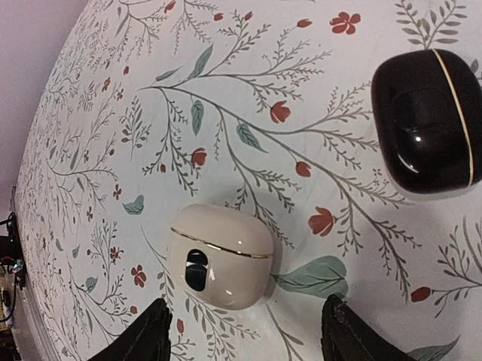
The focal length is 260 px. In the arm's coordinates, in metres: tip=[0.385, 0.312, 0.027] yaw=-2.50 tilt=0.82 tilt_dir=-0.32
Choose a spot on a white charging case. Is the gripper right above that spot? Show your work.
White charging case: at (220, 256)
Going straight down, the gripper lands at: (253, 305)
Error right in the image ~ -0.010 m
Error up in the image ~ 0.022 m
Image right, in the arm's axes = (cos(yaw), sin(yaw)) = (cos(-2.50), sin(-2.50)) = (-0.801, -0.598)
Image up, in the arm's axes = (-sin(yaw), cos(yaw)) = (0.598, -0.801)
Move = error right * image right + error up * image up = -0.010 * (-0.801, -0.598) + 0.022 * (0.598, -0.801) = (0.021, -0.012) m
Goal = tip + move = (0.385, 0.312) + (0.021, -0.012) = (0.406, 0.300) m
Distance to move = sqrt(0.021**2 + (-0.012)**2) = 0.024 m
Lined up (within 0.02 m)? 0.024 >= 0.02, so no
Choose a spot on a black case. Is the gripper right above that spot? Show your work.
Black case: at (425, 119)
Going straight down, the gripper lands at: (253, 305)
Error right in the image ~ 0.071 m
Error up in the image ~ 0.064 m
Image right, in the arm's axes = (cos(yaw), sin(yaw)) = (cos(-2.50), sin(-2.50)) = (-0.801, -0.598)
Image up, in the arm's axes = (-sin(yaw), cos(yaw)) = (0.598, -0.801)
Move = error right * image right + error up * image up = 0.071 * (-0.801, -0.598) + 0.064 * (0.598, -0.801) = (-0.019, -0.094) m
Goal = tip + move = (0.385, 0.312) + (-0.019, -0.094) = (0.366, 0.218) m
Distance to move = sqrt((-0.019)**2 + (-0.094)**2) = 0.096 m
Lined up (within 0.02 m)? 0.096 >= 0.02, so no
